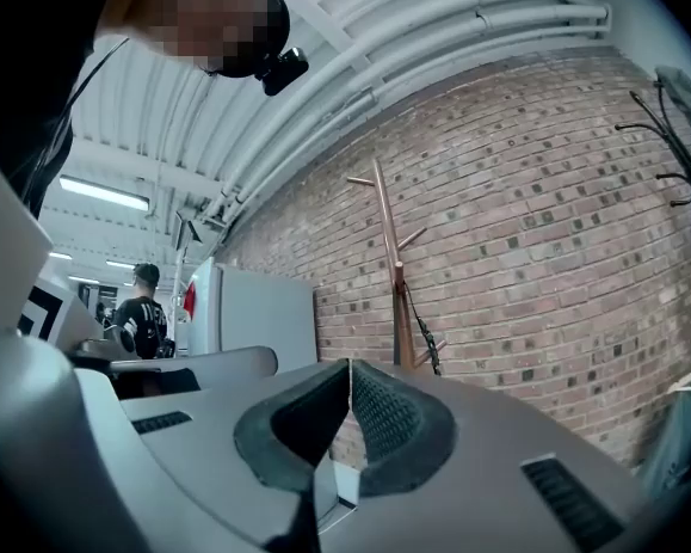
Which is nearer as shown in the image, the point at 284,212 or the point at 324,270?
the point at 324,270

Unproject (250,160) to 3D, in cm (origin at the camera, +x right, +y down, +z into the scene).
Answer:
(-75.6, -90.3, 116.6)

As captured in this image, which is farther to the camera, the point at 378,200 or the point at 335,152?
the point at 335,152

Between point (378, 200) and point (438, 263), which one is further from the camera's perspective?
point (438, 263)

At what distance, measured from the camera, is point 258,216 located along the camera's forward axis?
1.802m

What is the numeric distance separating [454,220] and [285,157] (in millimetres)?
1296

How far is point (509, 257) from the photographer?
0.492 m

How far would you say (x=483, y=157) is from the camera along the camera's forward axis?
55.2 cm

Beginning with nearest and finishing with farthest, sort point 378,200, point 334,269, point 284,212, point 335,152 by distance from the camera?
1. point 378,200
2. point 334,269
3. point 335,152
4. point 284,212

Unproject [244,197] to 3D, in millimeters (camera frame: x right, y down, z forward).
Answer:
(-1004, -768, 1550)

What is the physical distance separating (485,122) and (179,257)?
2.479 m

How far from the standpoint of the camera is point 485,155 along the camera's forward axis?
1.799ft

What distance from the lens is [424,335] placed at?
0.341m

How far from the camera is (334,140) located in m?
1.180

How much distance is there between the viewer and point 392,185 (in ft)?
2.693

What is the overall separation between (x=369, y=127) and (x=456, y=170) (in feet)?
2.364

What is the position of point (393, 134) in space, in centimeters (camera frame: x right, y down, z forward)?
(27.6, -82.1, 85.4)

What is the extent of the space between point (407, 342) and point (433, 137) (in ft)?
3.095

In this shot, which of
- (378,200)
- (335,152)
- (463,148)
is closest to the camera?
(378,200)

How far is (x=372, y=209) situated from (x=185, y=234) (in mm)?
2952

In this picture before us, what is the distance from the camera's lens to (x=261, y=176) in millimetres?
1330

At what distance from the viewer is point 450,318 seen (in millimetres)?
601

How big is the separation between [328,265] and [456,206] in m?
0.702
